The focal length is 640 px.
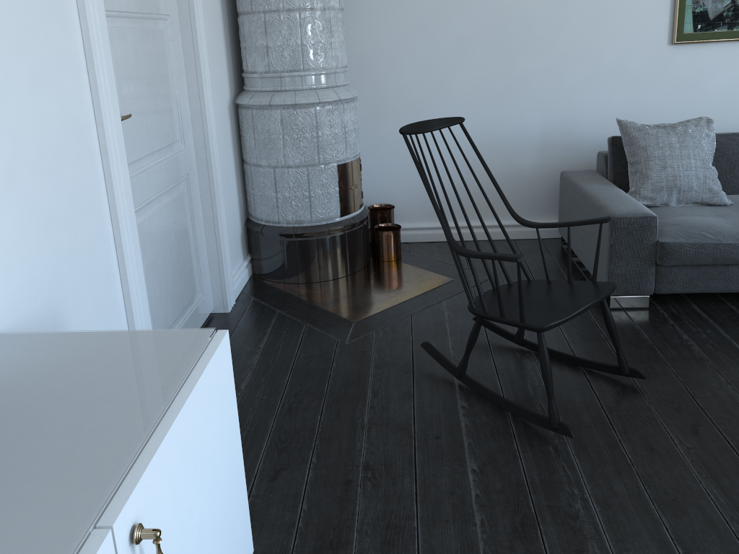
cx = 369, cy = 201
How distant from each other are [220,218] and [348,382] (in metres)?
1.12

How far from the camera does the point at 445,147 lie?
13.5 ft

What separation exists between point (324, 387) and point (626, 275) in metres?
1.55

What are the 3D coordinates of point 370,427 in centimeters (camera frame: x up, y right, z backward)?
(-81, 0, -228)

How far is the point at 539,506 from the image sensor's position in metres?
1.87

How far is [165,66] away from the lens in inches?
108

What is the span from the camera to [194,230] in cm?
306

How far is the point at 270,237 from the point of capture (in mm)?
3615

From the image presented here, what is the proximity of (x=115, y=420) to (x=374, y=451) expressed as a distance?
8258mm

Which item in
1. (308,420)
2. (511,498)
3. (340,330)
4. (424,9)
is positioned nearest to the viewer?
(511,498)

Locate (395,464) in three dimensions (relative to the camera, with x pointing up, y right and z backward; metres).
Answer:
(-0.86, 0.08, -2.08)

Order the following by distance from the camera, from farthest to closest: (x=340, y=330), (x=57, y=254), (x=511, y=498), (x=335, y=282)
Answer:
(x=335, y=282), (x=340, y=330), (x=511, y=498), (x=57, y=254)

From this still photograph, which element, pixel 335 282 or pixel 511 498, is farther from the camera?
pixel 335 282

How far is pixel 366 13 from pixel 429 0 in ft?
1.28

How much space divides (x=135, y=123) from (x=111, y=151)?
0.41 metres

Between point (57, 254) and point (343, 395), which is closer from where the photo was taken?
point (57, 254)

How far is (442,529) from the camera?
180 centimetres

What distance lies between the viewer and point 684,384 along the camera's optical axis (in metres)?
2.45

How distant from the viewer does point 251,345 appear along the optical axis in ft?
9.65

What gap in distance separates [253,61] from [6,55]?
1959mm

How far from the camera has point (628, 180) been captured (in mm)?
3663

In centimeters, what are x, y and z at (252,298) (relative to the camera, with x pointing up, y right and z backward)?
(-53, -64, -348)

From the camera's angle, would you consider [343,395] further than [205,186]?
No
